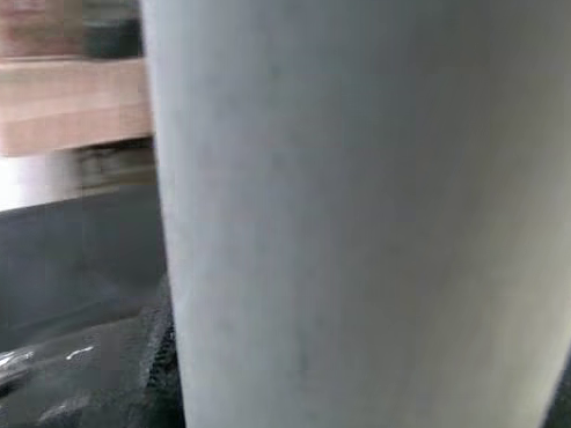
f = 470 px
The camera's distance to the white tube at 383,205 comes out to 4.3cm.
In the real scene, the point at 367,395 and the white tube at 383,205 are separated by 2.4cm, point to point.
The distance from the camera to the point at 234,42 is 3.9cm.
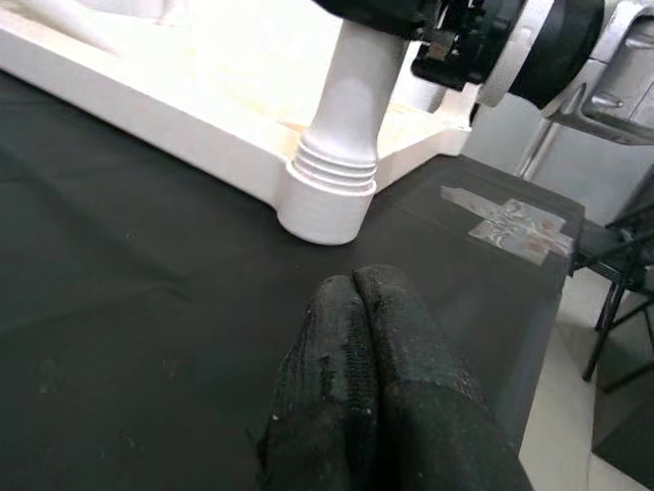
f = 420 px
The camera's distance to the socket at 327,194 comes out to 24.0cm.
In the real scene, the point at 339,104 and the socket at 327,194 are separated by 5.0cm, point to point.
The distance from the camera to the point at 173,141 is 28.7cm.
